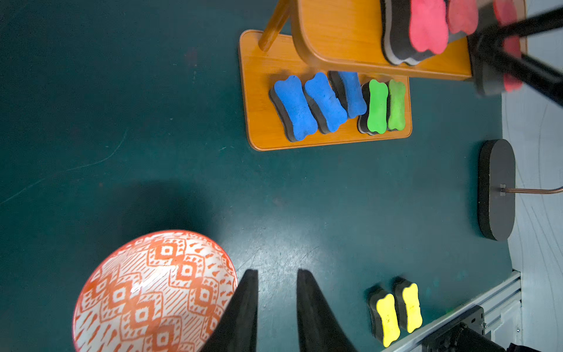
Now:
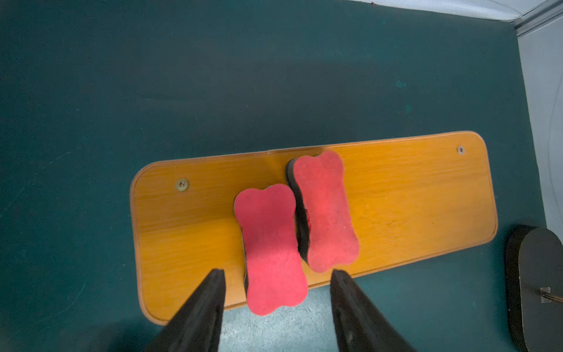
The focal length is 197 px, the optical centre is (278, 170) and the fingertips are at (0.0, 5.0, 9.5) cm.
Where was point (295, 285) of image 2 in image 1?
[440, 33]
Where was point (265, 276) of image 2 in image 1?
[420, 16]
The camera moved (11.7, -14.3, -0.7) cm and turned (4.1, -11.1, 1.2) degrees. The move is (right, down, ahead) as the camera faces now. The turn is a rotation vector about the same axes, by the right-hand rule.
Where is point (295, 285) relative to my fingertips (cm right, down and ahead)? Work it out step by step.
Match in image 1: (440, 33)
Lens distortion: small
Corrected for the turn = (440, 33) rotated by (-4.1, 11.1, -1.2) degrees = (502, 24)
Disparity in y = 24 - 285 = -261 px
Pixels from centre = 24 - 170 = -146 px
Depth = (focal length * move down - pixels from centre * move ahead) / disparity = (197 * (-14.3) - (-146) * (-0.7)) / (-261) = (-2817.1 - 102.2) / (-261) = -2919.3 / (-261) = 11.2 cm
Right of the camera ≈ 1.0 cm
Down from the camera ≈ 6.1 cm
From the fingertips = (right, down, depth) - fingertips = (1.0, 6.1, 11.2) - (0.0, 5.0, 9.5) = (1.0, 1.1, 1.7) cm
Between the fingers? maybe
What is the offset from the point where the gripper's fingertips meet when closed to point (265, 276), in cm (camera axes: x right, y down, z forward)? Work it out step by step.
Match in image 1: (420, 16)
Lens distortion: small
Corrected for the turn = (420, 16) rotated by (-4.1, 11.1, -1.2) degrees = (473, 10)
Disparity in y = 10 - 276 = -266 px
Pixels from centre = 10 - 170 = -160 px
Depth = (focal length * move down - pixels from centre * move ahead) / disparity = (197 * (-14.3) - (-160) * (-0.7)) / (-266) = (-2817.1 - 112) / (-266) = -2929.1 / (-266) = 11.0 cm
Right of the camera ≈ -0.7 cm
Down from the camera ≈ 5.6 cm
From the fingertips = (right, down, depth) - fingertips = (-0.7, 5.6, 11.0) - (0.0, 5.0, 9.5) = (-0.7, 0.6, 1.5) cm
Between the fingers? maybe
